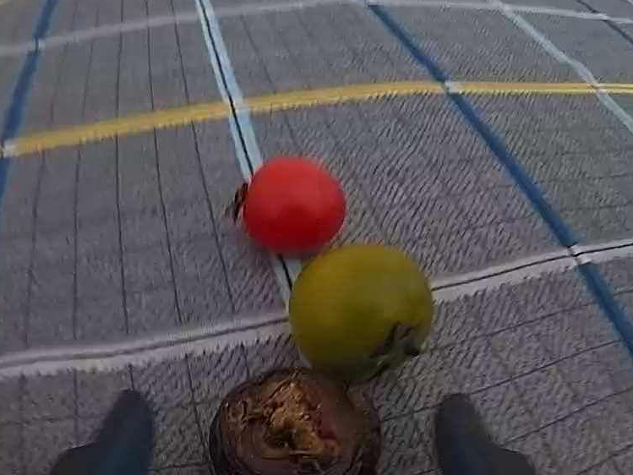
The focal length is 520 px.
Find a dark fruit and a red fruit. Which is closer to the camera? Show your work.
Dark fruit: at (296, 448), depth ≈ 10.3 cm
Red fruit: at (291, 207), depth ≈ 15.0 cm
Depths: 10.3 < 15.0
Closer to the camera: dark fruit
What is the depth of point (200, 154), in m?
0.20
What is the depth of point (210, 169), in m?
0.19
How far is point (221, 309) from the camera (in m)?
0.15
